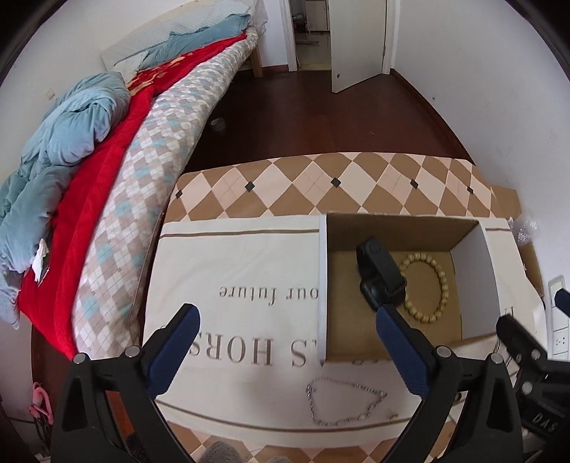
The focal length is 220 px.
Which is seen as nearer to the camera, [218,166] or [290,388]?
[290,388]

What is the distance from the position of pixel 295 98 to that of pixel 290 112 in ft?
0.64

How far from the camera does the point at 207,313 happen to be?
0.23 meters

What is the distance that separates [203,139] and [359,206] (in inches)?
47.07

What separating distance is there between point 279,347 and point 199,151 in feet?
3.86

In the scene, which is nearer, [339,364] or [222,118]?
[339,364]

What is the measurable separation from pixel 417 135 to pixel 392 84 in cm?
78.8

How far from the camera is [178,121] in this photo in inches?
17.60

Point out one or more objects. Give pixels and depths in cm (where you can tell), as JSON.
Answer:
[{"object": "bed", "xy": [135, 150], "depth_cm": 37.3}, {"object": "thin silver chain", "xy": [342, 402]}, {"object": "checkered table", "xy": [321, 178], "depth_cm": 29.8}, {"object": "open door", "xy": [356, 39]}, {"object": "wooden bead bracelet", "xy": [426, 289]}, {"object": "cream cloth", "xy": [249, 264], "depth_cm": 25.1}]

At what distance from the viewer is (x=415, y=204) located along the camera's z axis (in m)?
0.26

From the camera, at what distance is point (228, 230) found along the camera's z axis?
0.28 m

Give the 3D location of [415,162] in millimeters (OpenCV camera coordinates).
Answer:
(212, -130, 299)

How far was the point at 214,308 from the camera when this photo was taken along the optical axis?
231 mm

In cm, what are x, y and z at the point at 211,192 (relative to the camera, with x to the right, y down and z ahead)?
(-11.4, -7.4, 31.1)

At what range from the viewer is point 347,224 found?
19.6cm

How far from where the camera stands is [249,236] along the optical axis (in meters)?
0.27

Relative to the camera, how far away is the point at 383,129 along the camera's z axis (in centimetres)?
102.6

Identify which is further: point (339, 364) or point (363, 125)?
point (363, 125)
